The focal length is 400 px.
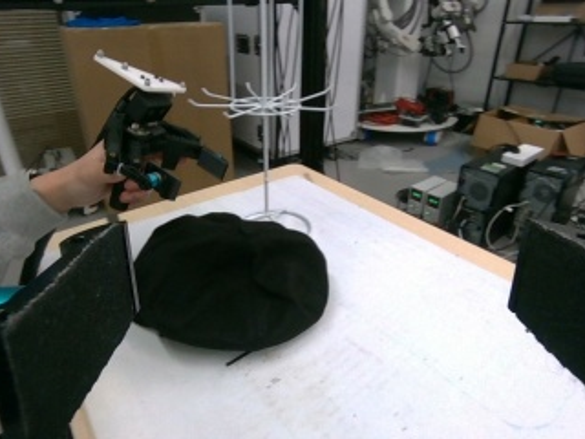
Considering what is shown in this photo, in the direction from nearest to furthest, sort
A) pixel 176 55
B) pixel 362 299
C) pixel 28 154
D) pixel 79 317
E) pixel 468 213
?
pixel 79 317
pixel 362 299
pixel 468 213
pixel 176 55
pixel 28 154

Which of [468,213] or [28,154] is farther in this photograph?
[28,154]

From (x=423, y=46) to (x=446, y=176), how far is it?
1.40m

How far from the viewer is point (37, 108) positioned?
2.36 meters

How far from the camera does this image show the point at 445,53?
10.994 ft

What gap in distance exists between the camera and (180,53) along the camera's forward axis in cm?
198.1

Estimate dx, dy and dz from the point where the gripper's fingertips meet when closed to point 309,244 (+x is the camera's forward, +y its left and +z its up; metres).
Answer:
(0.385, -0.016, -0.024)

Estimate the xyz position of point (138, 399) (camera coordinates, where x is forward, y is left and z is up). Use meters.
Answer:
(0.378, 0.150, -0.175)

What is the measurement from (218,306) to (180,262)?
66 mm

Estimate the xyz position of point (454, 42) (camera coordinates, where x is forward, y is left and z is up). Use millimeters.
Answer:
(3305, -1331, 1457)

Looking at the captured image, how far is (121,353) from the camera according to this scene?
42.7 centimetres

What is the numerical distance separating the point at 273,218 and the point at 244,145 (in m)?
2.31

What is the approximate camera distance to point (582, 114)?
119.62 inches

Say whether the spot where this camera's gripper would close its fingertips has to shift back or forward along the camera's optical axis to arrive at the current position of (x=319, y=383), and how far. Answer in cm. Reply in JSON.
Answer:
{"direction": "forward", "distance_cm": 28.4}

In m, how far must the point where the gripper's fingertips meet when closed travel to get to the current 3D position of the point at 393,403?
0.33

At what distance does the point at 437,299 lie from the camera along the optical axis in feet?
1.67

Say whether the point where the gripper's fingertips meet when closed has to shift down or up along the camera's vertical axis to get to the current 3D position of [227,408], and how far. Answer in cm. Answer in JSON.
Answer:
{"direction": "down", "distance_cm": 17.2}

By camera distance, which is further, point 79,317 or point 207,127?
point 207,127

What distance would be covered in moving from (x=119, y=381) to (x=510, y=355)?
1.340ft

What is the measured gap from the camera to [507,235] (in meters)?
1.84

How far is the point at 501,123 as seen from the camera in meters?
2.84

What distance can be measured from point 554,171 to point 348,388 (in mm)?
1668

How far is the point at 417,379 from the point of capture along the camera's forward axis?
401mm

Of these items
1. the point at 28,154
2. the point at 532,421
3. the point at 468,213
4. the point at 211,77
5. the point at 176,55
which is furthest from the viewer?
the point at 28,154

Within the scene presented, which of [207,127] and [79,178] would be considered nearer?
[79,178]

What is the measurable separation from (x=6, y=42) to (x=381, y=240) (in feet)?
8.32

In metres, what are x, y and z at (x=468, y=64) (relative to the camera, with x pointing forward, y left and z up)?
(3.491, -1.531, 1.345)
